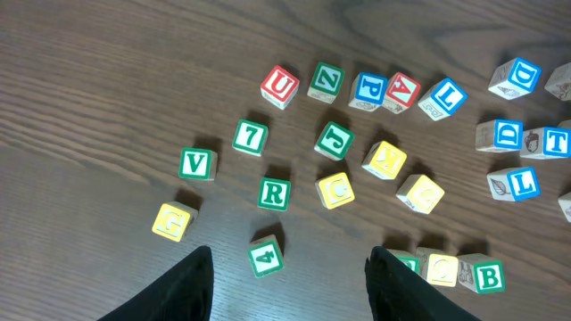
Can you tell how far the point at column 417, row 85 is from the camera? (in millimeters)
302 mm

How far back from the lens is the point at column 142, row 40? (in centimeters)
32.7 cm

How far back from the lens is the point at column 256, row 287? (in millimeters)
312 mm

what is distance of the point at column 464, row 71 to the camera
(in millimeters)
336 mm

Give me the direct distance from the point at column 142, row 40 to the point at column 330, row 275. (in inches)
13.2 in

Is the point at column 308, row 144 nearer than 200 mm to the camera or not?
no

